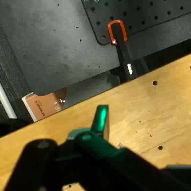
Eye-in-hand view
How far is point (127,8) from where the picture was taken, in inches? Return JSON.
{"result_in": 18}
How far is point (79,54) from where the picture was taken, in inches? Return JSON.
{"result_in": 19}
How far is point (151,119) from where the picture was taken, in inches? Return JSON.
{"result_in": 18}
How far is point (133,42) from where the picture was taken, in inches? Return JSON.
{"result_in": 19}
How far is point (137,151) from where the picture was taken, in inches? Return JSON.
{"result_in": 18}
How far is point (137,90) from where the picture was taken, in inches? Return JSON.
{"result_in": 19}
